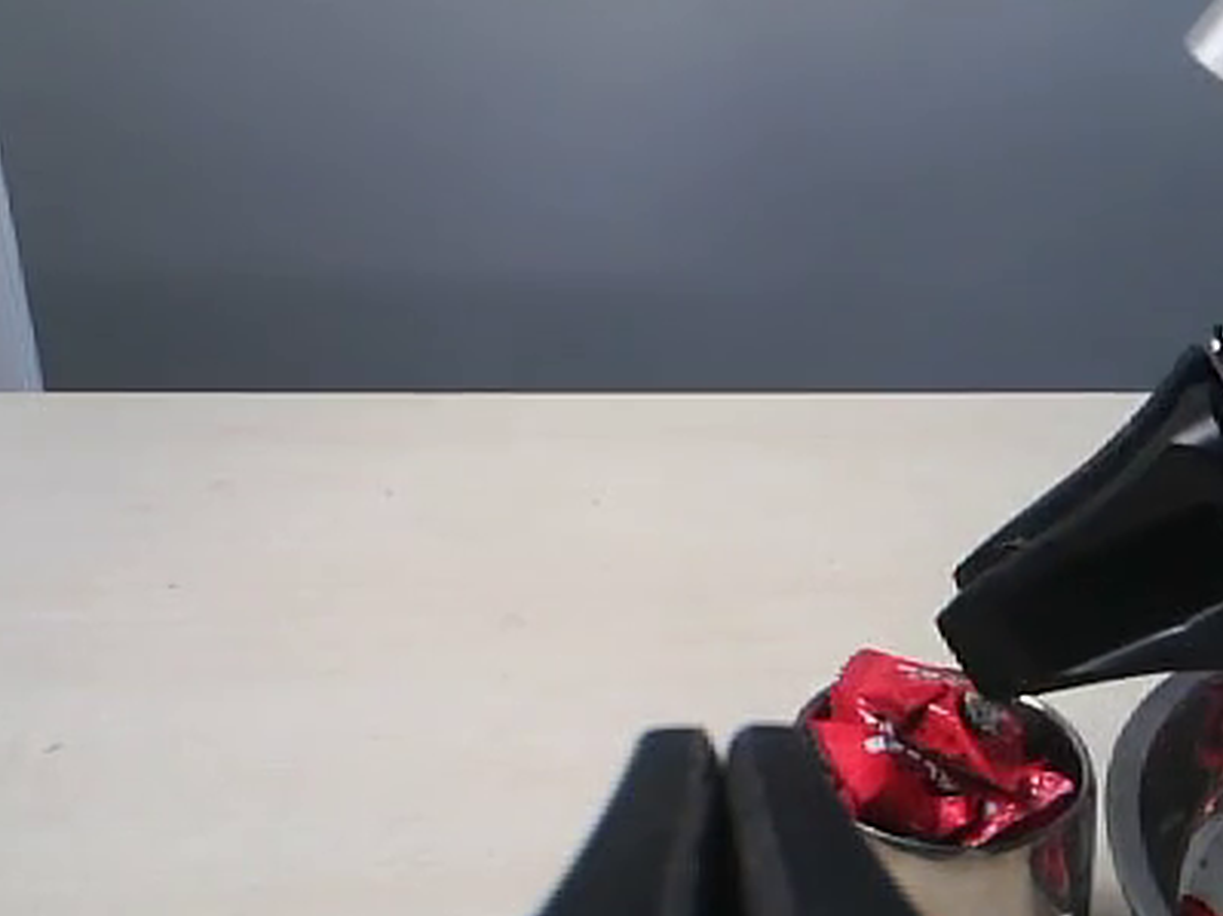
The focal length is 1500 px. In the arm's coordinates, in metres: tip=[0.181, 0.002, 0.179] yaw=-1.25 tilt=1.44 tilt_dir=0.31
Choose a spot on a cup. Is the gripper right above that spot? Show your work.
Cup: pixel (994, 883)
Where the gripper would land: below the picture
Error right in the picture ≈ 0.074 m
Error up in the picture ≈ 0.161 m
Picture right, in the arm's axes = (cos(yaw), sin(yaw)) = (cos(-1.25), sin(-1.25)) = (0.315, -0.949)
Picture up, in the arm's axes = (-sin(yaw), cos(yaw)) = (0.949, 0.315)
Move = error right × picture right + error up × picture up = 0.074 × (0.315, -0.949) + 0.161 × (0.949, 0.315) = (0.176, -0.020) m
Target = tip + move = (0.181, 0.002) + (0.176, -0.020) = (0.357, -0.018) m
Distance to move = √(0.176² + (-0.020)²) = 0.177 m
Lined up (within 0.02 m)? 0.177 ≥ 0.02, so no
